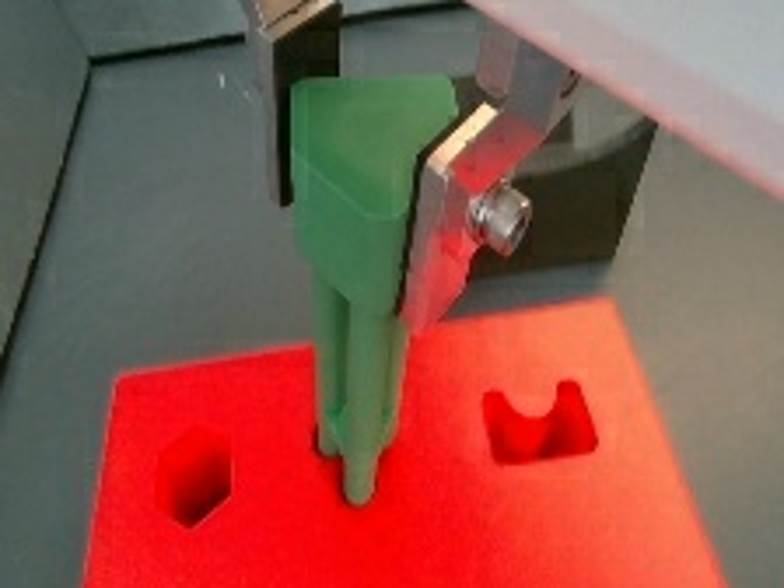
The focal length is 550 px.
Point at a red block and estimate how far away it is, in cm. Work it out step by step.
Position in the image: (533, 554)
Endpoints: (92, 544), (705, 544)
Span in pixels = 705 - 92 = 613 px
Physical span ~ 23.1 cm
Depth = focal length * physical span / span in pixels = 550 * 23.1 / 613 = 20.7 cm
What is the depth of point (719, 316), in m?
0.297
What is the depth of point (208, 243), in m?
0.367
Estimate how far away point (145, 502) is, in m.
0.226
